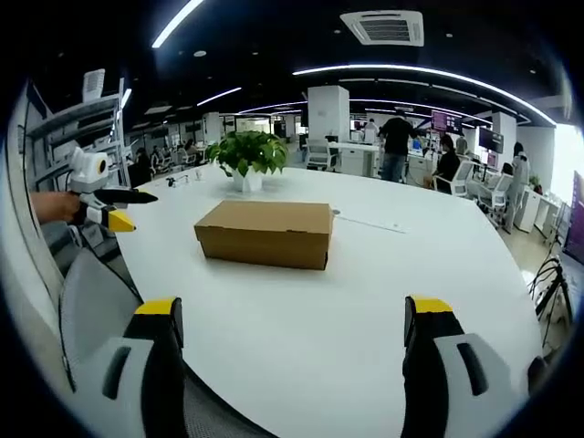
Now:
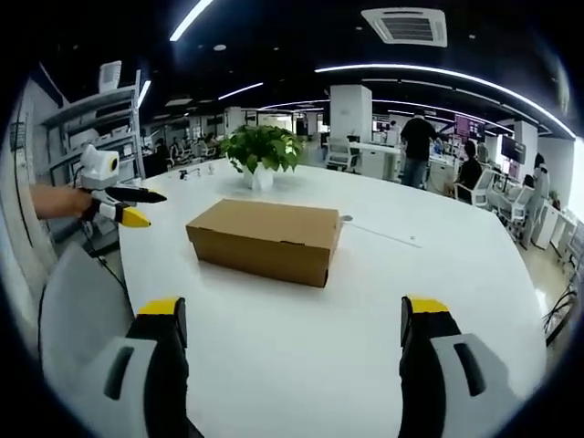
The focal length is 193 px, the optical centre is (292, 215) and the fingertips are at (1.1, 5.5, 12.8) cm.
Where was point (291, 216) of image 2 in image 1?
[290, 211]
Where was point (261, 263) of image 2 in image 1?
[267, 253]
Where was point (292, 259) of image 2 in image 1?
[294, 246]
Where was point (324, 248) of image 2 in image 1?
[324, 233]
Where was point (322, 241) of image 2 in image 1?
[321, 228]
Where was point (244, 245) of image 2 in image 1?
[251, 238]
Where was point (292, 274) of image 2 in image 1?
[294, 260]
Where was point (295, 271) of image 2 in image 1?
[297, 257]
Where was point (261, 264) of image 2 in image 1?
[267, 254]
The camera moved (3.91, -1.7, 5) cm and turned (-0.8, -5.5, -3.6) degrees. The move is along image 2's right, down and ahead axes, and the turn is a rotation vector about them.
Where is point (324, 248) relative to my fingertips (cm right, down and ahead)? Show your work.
Same point in image 1: (324, 233)
Lens distortion: small
Without the rotation = (324, 233) rotated by (0.8, 5.5, 3.6) degrees = (342, 233)
Shift in x = 342 - 324 = 18 px
Pixels from centre = 342 - 292 = 50 px
Depth = (focal length × move right - pixels from centre × move ahead) / shift = (193 × 3.91 - 50 × 5) / 18 = (754.63 - 250) / 18 = 504.63 / 18 = 28.0 cm
Right of the camera = (x - centre x) × depth / focal length = (324 - 292) × 28.0 / 193 = 4.6 cm
Down from the camera = (y - centre y) × depth / focal length = (248 - 215) × 28.0 / 193 = 4.8 cm
From the fingertips = (right, down, depth) - fingertips = (4.6, 4.8, 28.0) - (1.1, 5.5, 12.8) = (3.5, -0.7, 15.2) cm
Would closing now pinch that exact spot? no
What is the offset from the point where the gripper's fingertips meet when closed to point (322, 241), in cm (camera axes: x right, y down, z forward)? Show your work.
Same point in image 1: (321, 228)
Lens distortion: small
Without the rotation = (321, 228) rotated by (0.8, 5.5, 3.6) degrees = (339, 228)
Shift in x = 339 - 322 = 17 px
Pixels from centre = 339 - 292 = 47 px
Depth = (focal length × move right - pixels from centre × move ahead) / shift = (193 × 3.91 - 47 × 5) / 17 = (754.63 - 235) / 17 = 519.63 / 17 = 30.6 cm
Right of the camera = (x - centre x) × depth / focal length = (322 - 292) × 30.6 / 193 = 4.8 cm
Down from the camera = (y - centre y) × depth / focal length = (241 - 215) × 30.6 / 193 = 4.1 cm
From the fingertips = (right, down, depth) - fingertips = (4.8, 4.1, 30.6) - (1.1, 5.5, 12.8) = (3.7, -1.4, 17.8) cm
Would closing now pinch that exact spot? no
